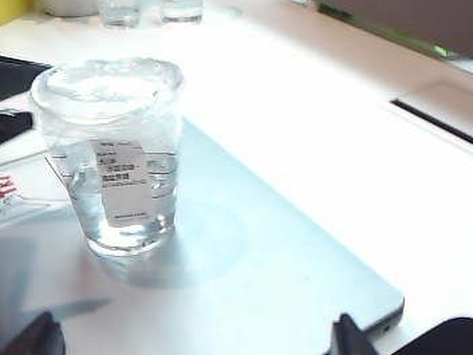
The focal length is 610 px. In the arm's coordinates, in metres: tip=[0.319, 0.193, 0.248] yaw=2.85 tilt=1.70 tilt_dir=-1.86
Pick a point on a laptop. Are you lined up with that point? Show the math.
Laptop: at (260, 296)
Going straight down, the gripper lands: below the picture
Offset right in the picture ≈ 0.013 m
Offset up in the picture ≈ 0.234 m
Picture right, in the arm's axes = (cos(yaw), sin(yaw)) = (cos(2.85), sin(2.85)) = (-0.958, 0.287)
Picture up, in the arm's axes = (-sin(yaw), cos(yaw)) = (-0.287, -0.958)
Move = offset right × picture right + offset up × picture up = 0.013 × (-0.958, 0.287) + 0.234 × (-0.287, -0.958) = (-0.080, -0.220) m
Target = tip + move = (0.319, 0.193) + (-0.080, -0.220) = (0.239, -0.027) m
Length of the move = √((-0.080)² + (-0.220)²) = 0.234 m
Lined up (within 0.02 m)? 0.234 ≥ 0.02, so no
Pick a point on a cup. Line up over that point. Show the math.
Cup: at (111, 154)
Going straight down, the gripper lands: below the picture
Offset right in the picture ≈ -0.082 m
Offset up in the picture ≈ 0.259 m
Picture right, in the arm's axes = (cos(yaw), sin(yaw)) = (cos(2.85), sin(2.85)) = (-0.958, 0.287)
Picture up, in the arm's axes = (-sin(yaw), cos(yaw)) = (-0.287, -0.958)
Move = offset right × picture right + offset up × picture up = -0.082 × (-0.958, 0.287) + 0.259 × (-0.287, -0.958) = (0.004, -0.272) m
Target = tip + move = (0.319, 0.193) + (0.004, -0.272) = (0.323, -0.079) m
Length of the move = √(0.004² + (-0.272)²) = 0.272 m
Already lined up (within 0.02 m)? 0.272 ≥ 0.02, so no
